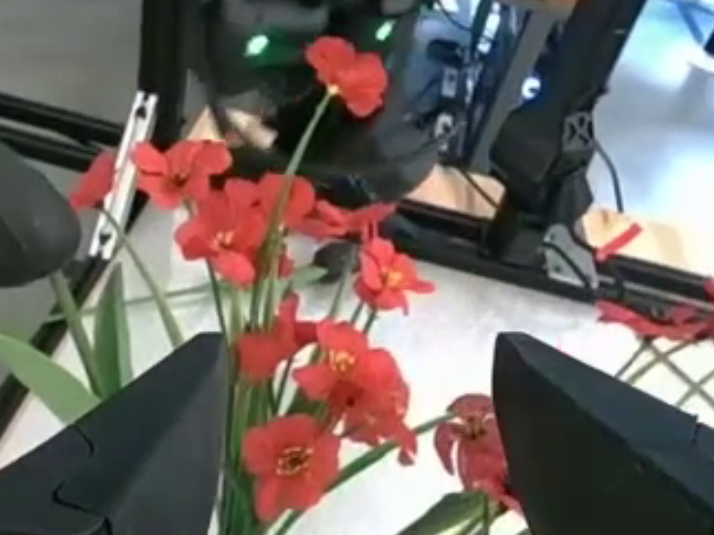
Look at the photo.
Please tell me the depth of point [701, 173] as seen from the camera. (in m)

Roughly 2.812 m.

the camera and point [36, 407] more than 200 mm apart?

Yes.

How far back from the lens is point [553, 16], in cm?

Roughly 149.7 cm.

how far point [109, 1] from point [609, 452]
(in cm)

Roughly 305.0 cm.

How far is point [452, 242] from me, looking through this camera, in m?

Roughly 0.727 m.

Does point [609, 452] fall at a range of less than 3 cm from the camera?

No.

